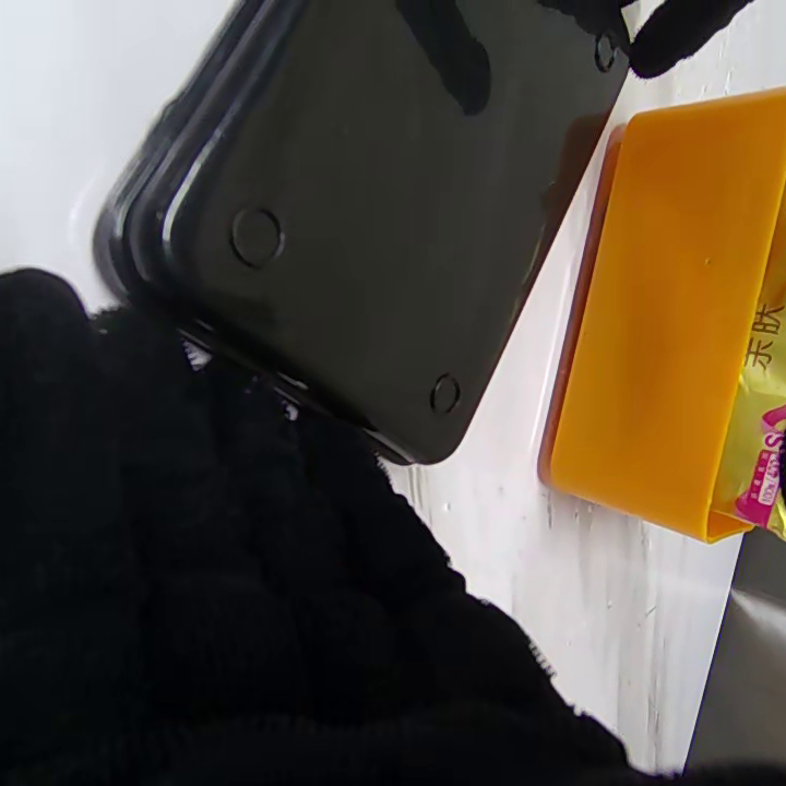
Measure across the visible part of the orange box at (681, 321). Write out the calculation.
True span ≈ 15.6 cm
Edges: (640, 516), (730, 97)
Span in the image = √((730 - 640)² + (516 - 97)²) = 429 px
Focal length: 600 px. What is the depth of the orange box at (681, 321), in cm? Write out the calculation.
Distance = focal length × true span / span in the image = 600 × 15.6 / 429 = 21.8 cm
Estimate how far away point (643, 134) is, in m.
0.233
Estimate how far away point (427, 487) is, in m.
0.202
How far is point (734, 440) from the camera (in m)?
0.206
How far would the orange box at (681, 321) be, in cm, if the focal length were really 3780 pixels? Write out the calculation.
Distance = focal length × true span / span in the image = 3780 × 15.6 / 429 = 137.5 cm
